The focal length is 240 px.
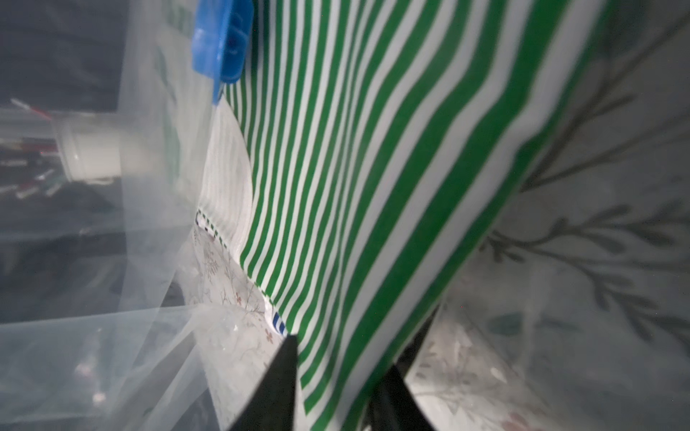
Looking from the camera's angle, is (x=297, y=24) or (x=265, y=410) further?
(x=297, y=24)

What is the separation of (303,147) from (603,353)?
12.2 cm

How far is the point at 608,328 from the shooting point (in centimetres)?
6.3

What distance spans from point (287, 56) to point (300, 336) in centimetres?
13.7

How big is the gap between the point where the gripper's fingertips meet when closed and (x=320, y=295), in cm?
3.6

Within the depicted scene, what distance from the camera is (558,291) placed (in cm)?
6.9

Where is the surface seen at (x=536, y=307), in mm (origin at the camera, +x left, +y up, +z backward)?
(-61, -27, -74)

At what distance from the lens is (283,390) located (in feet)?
0.219

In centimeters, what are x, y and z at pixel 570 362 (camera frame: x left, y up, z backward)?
(-6.9, -4.1, -7.0)

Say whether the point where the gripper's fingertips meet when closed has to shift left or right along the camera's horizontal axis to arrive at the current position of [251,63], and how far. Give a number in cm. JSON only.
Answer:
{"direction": "left", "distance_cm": 4.5}

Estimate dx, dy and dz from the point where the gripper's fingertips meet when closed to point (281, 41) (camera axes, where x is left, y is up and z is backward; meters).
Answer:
(0.025, 0.123, -0.015)

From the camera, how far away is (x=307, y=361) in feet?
0.406

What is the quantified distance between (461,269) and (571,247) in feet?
0.099

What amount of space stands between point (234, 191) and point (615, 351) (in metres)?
0.190

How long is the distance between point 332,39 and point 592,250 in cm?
10.1

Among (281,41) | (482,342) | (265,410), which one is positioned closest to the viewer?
(265,410)

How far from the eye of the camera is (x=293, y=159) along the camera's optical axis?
127mm

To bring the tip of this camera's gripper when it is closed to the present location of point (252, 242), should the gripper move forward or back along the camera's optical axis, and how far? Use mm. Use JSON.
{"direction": "forward", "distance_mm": 75}

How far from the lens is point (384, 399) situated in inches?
2.63

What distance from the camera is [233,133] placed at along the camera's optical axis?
0.521 feet

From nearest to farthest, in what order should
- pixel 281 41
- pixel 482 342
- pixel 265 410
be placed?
1. pixel 265 410
2. pixel 482 342
3. pixel 281 41

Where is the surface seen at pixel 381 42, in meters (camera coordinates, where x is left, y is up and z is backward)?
(-0.014, 0.049, -0.075)

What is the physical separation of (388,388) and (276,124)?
0.385 feet

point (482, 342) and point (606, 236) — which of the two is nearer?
point (606, 236)

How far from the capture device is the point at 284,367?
0.075m

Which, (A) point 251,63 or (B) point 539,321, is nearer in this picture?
(B) point 539,321

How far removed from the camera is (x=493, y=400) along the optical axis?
0.288 feet
